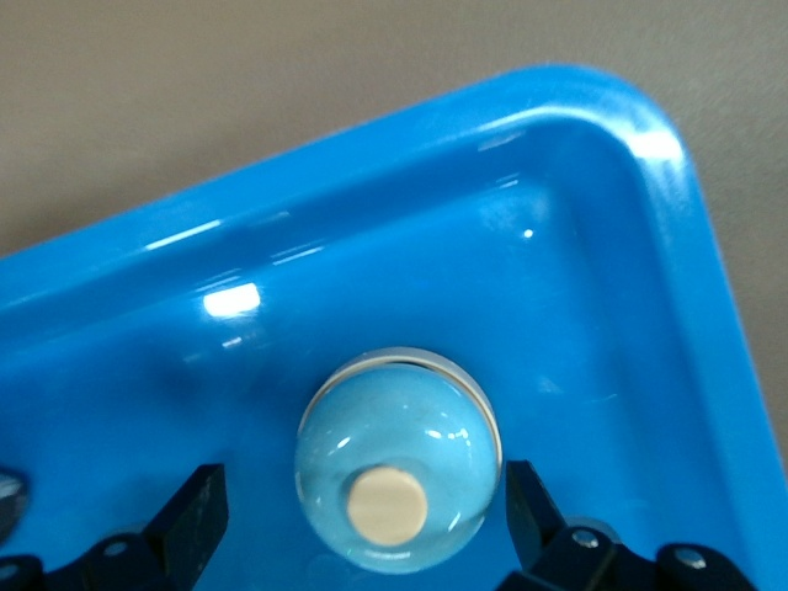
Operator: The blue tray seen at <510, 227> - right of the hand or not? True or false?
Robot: true
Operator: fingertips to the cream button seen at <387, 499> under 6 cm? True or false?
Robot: true
